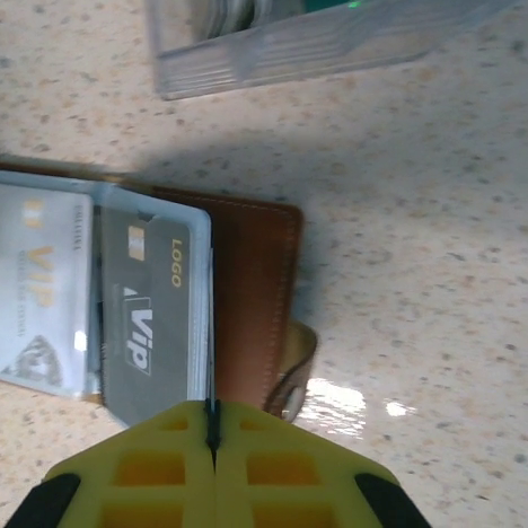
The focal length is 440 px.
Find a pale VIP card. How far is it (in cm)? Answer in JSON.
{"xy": [33, 243], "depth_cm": 18.2}
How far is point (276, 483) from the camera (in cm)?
7.2
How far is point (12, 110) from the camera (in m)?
0.187
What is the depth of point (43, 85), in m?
0.182
